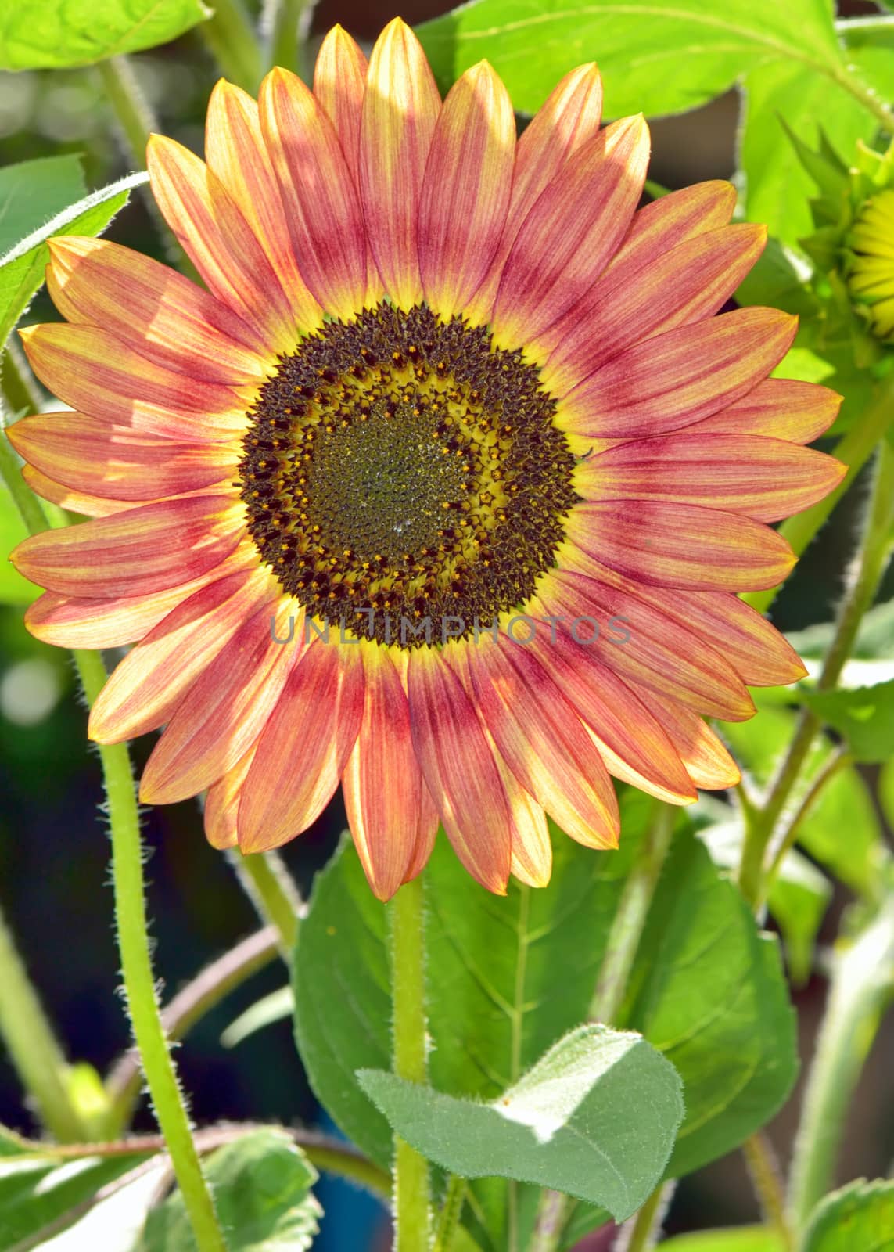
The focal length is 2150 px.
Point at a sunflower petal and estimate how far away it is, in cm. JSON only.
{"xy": [397, 156], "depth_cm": 33.8}
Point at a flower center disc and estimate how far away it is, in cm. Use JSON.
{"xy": [404, 475], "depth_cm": 38.2}
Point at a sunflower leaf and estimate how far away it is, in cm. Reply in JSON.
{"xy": [554, 1120], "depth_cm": 32.0}
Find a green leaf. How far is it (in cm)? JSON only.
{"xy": [533, 1005], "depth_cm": 39.3}
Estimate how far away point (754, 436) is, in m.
0.34
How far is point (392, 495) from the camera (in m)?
0.38
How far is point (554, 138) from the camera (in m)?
0.33
